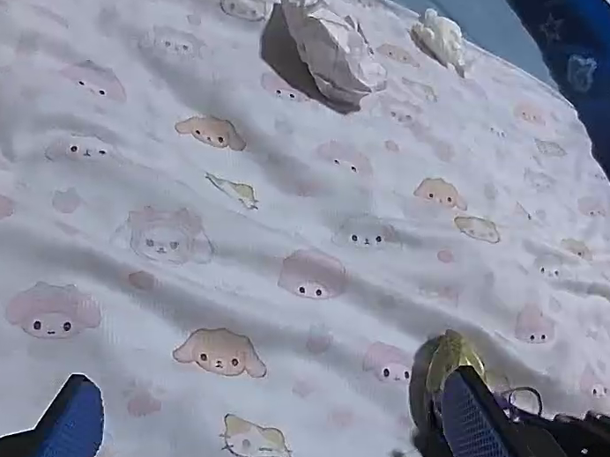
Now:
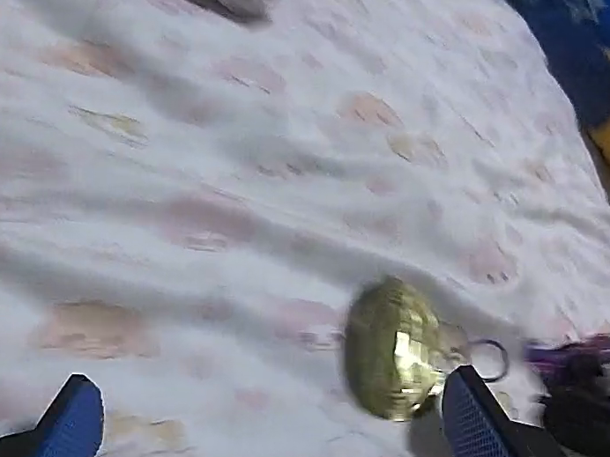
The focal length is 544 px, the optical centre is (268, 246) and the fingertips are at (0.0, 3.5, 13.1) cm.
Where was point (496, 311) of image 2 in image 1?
[536, 365]
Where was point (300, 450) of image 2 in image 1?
out of view
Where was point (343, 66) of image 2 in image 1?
[419, 153]
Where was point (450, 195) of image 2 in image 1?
[503, 266]
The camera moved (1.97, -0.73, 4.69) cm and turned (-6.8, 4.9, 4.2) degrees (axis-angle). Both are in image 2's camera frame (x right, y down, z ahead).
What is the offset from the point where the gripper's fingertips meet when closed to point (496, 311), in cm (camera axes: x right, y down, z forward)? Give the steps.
In image 1: (536, 365)
Lens distortion: too large to triangulate
Depth by eye ≈ 23.1 cm
Right of the camera ≈ 10.4 cm
Down from the camera ≈ 2.9 cm
From the fingertips = (right, down, depth) - fingertips = (10.4, 2.9, 23.1) - (0.0, 3.5, 13.1) = (10.4, -0.6, 10.0) cm
Would closing now pinch that exact spot? no
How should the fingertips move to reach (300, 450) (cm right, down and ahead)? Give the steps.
In image 1: out of view, so can't triangulate
Depth by eye ≈ 16.4 cm
Right of the camera ≈ 1.0 cm
Down from the camera ≈ 6.5 cm
From the fingertips = (right, down, depth) - fingertips = (1.0, 6.5, 16.4) - (0.0, 3.5, 13.1) = (1.0, 3.0, 3.3) cm
Would closing now pinch that exact spot? no
